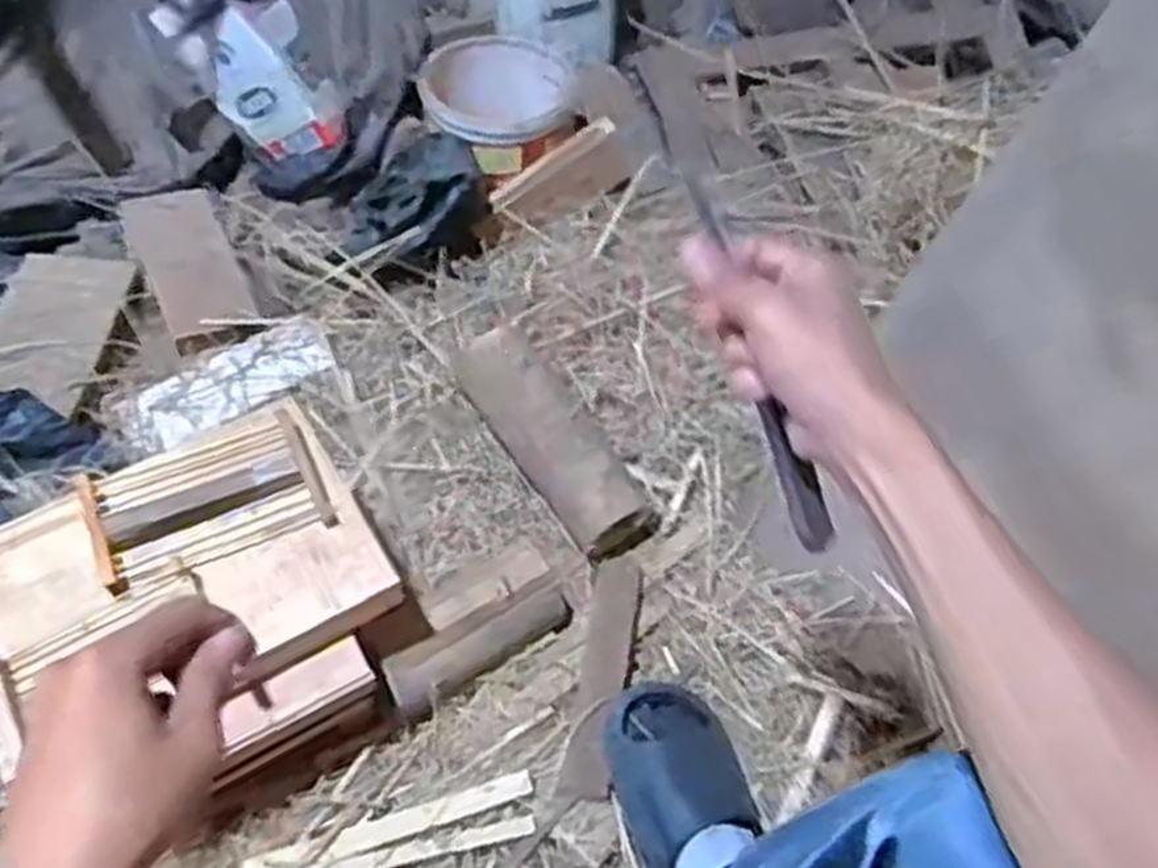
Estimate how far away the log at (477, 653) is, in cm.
92.2
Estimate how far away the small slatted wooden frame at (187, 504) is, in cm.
80.0
